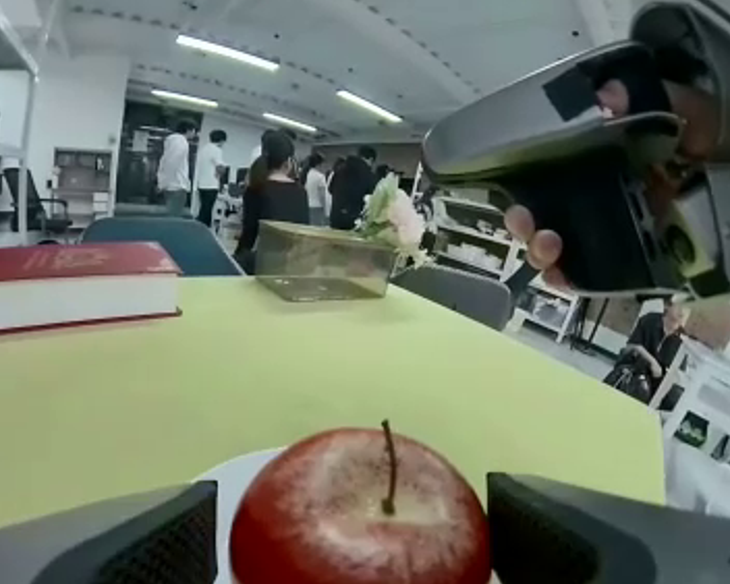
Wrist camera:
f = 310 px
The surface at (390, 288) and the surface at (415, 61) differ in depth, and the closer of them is the surface at (390, 288).
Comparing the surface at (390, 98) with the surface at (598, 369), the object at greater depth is the surface at (390, 98).
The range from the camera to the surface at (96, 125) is 3.6 m.
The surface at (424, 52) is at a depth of 3.1 m.
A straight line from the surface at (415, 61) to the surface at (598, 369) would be 4.1 m long.
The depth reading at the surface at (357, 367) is 0.3 m.
